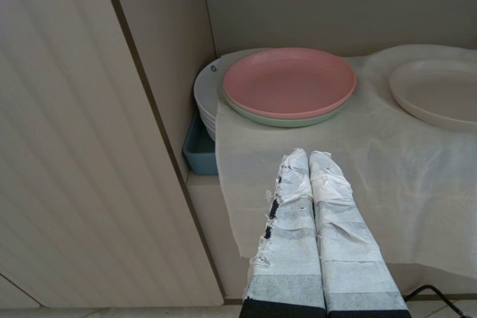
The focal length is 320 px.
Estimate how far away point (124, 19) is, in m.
0.28
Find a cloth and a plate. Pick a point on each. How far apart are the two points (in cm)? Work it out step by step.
Cloth: pixel (476, 201), depth ≈ 45.9 cm
Plate: pixel (459, 94), depth ≈ 47.5 cm
Difference across the image ≈ 15.9 cm
Depth difference = 47.5 - 45.9 = 1.6 cm
Total distance = sqrt(difference across the image^2 + depth difference^2) = sqrt(15.9^2 + 1.6^2) = 16.0 cm
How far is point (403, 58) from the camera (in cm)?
54.9
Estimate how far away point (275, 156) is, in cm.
43.6
